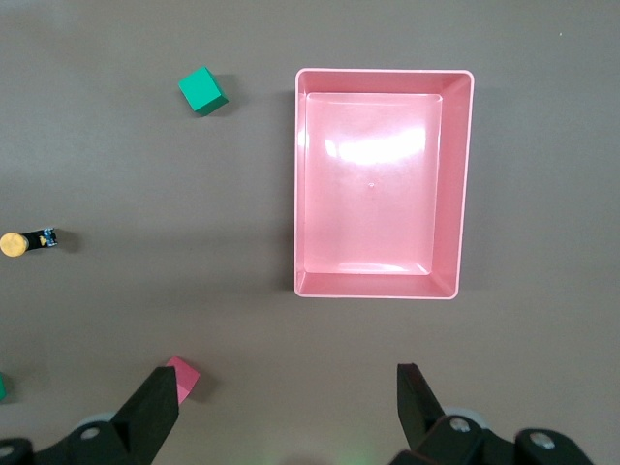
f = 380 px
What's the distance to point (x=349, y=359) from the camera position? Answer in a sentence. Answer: The camera is separated from point (x=349, y=359) by 673 millimeters.
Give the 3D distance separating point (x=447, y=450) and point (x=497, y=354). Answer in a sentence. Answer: The vector from point (x=447, y=450) to point (x=497, y=354) has a length of 661 millimeters.
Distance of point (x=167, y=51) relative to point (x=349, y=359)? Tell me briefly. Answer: Straight-line distance, point (x=349, y=359) to point (x=167, y=51): 604 millimeters.
